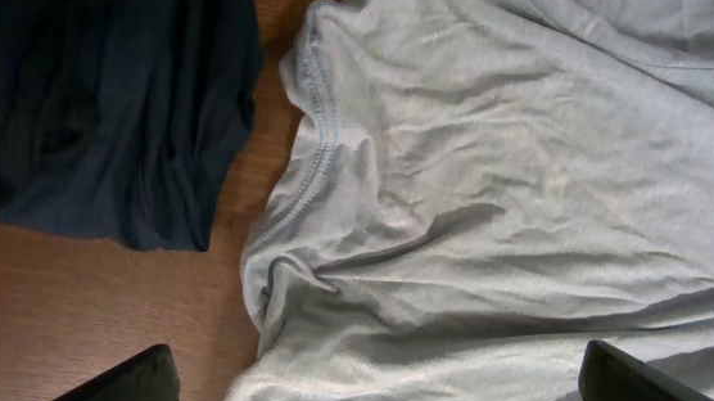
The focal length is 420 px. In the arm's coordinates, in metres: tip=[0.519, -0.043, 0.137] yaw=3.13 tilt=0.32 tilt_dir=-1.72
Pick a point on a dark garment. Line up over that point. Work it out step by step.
Dark garment: at (114, 67)
Spot straight below the gripper: (369, 243)
Error right in the image: about -0.107 m
Error up in the image: about 0.084 m
Image right, in the arm's axes = (cos(yaw), sin(yaw)) = (cos(3.13), sin(3.13)) = (-1.000, 0.012)
Image up, in the arm's axes = (-sin(yaw), cos(yaw)) = (-0.012, -1.000)
Move = error right * image right + error up * image up = -0.107 * (-1.000, 0.012) + 0.084 * (-0.012, -1.000) = (0.106, -0.085) m
New position = tip + move = (0.519, -0.043) + (0.106, -0.085) = (0.625, -0.128) m
Distance to move = sqrt(0.106^2 + (-0.085)^2) = 0.136 m
Lined up before the move (within 0.02 m)? 0.136 >= 0.02, so no
